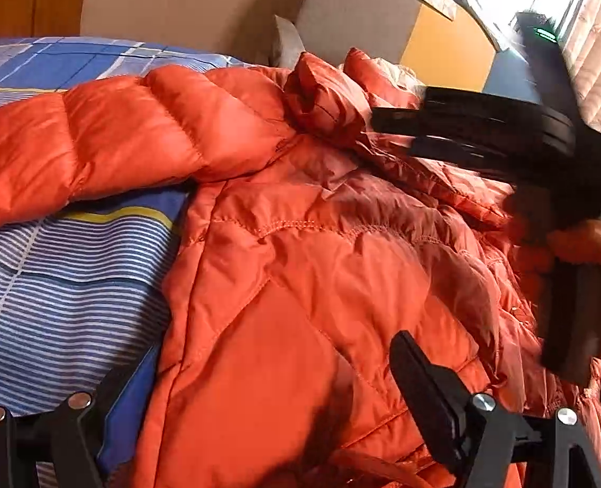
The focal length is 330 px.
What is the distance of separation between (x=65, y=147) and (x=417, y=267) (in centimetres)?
21.2

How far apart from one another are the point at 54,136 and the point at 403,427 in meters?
0.242

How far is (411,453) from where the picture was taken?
0.372 ft

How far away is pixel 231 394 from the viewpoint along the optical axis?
0.093m

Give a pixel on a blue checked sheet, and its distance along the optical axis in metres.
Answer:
(15, 279), 0.119 metres

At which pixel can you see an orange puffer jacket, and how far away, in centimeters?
(280, 279), 13.6 centimeters

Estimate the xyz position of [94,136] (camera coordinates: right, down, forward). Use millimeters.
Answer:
(-117, -63, 154)

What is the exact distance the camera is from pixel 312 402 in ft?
0.345

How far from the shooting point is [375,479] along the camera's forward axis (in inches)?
3.62

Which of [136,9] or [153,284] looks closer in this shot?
[153,284]

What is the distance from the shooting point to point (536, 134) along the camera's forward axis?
0.338ft

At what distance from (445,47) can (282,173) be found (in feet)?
3.644

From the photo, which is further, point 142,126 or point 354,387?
point 142,126

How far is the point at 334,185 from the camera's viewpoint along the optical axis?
0.684ft

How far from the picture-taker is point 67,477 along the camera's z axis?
0.134 feet

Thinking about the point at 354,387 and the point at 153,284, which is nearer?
the point at 354,387

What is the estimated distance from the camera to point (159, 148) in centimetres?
16.3

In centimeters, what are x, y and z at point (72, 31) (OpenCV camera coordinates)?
(-95.8, -93.9, 92.6)

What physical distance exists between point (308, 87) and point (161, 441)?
23.8 centimetres
